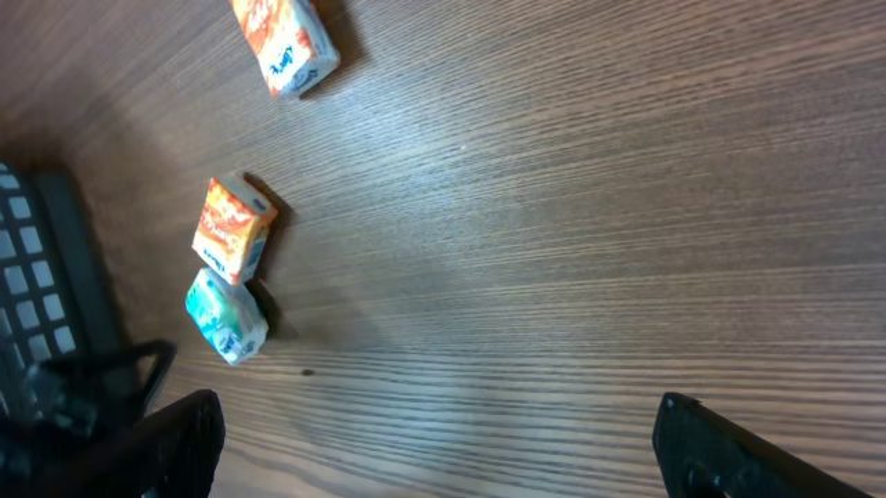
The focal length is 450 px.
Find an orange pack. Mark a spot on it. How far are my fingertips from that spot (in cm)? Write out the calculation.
Where the fingertips would meet: pixel (437, 413), depth: about 9.5 cm
Orange pack: pixel (238, 215), depth: about 32.5 cm
Ahead = object depth - fingertip depth = 32.5 - 9.5 = 23.0 cm
Right of the fingertips: about -14.5 cm
Down from the fingertips: about -5.9 cm
Straight-line distance = sqrt(ahead^2 + right^2 + down^2) = sqrt(23.0^2 + (-14.5)^2 + (-5.9)^2) = 27.8 cm
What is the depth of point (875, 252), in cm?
18.7
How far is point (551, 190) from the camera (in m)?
0.24
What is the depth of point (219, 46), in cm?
33.5
